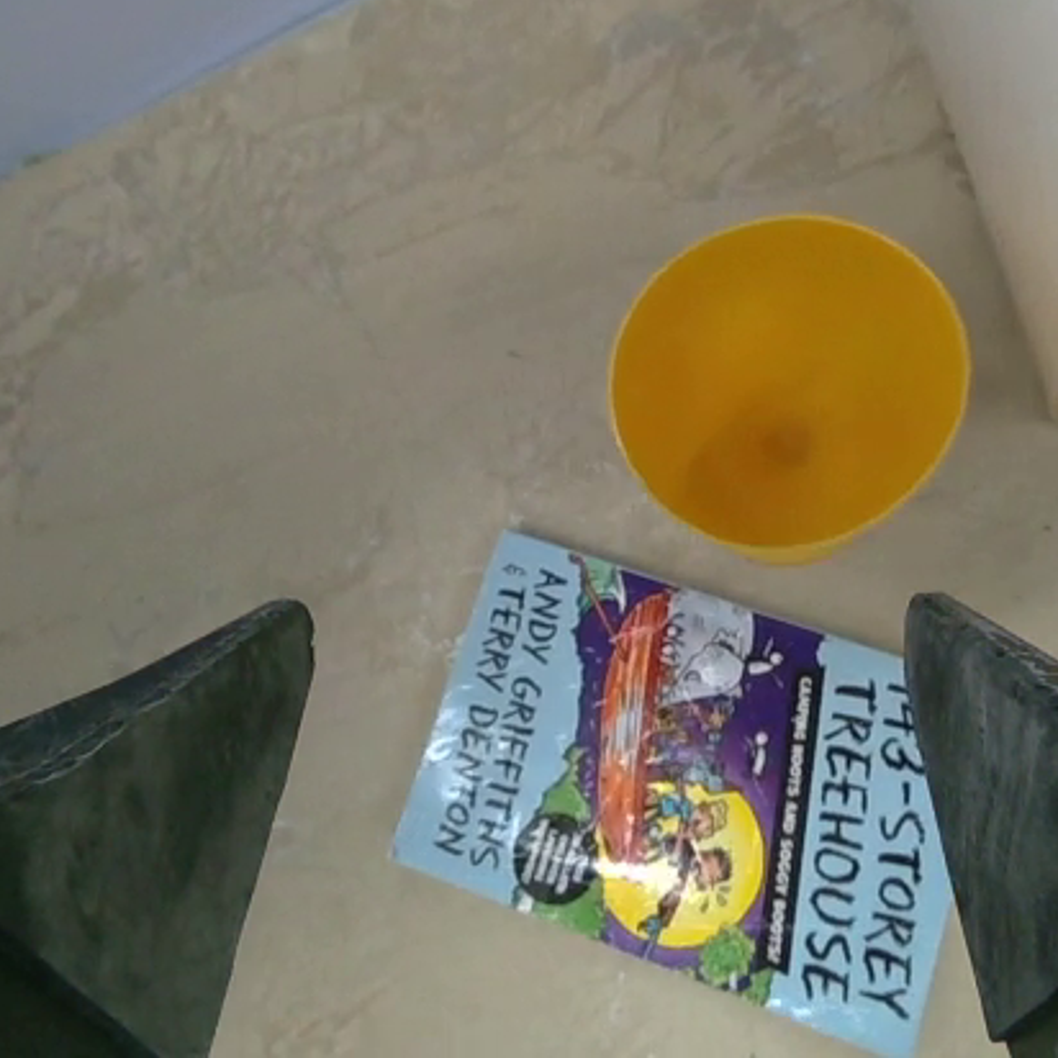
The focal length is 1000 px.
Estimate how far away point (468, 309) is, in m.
0.426
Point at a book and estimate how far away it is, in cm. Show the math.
Pixel: (674, 774)
Edge pixels: (648, 962), (764, 614)
Span in pixels = sqrt((764 - 648)^2 + (962 - 614)^2) = 367 px
True span: about 13.0 cm
Distance from the camera = focal length * true span / span in pixels = 1000 * 13.0 / 367 = 35.4 cm
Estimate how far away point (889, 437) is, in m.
0.274
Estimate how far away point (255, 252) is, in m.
0.442
